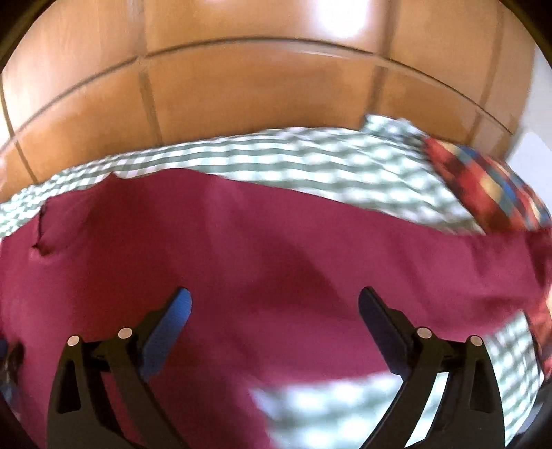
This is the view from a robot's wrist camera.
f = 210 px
**Any idea how far the point at (255,156) is from the point at (341,334) (millimetres)? A rough figure will do. Leave out the unit.**
203

**what depth is the point at (329,155) at
(in millimetres) A rough figure will do. Leave out the unit.**
246

**What is the depth value of the point at (346,324) (millimetres)? A rough figure will do. Leave out the unit.**
120

**Report the depth value at the point at (341,334). (in millimetres) A rough figure will do. Leave out the unit.**
116

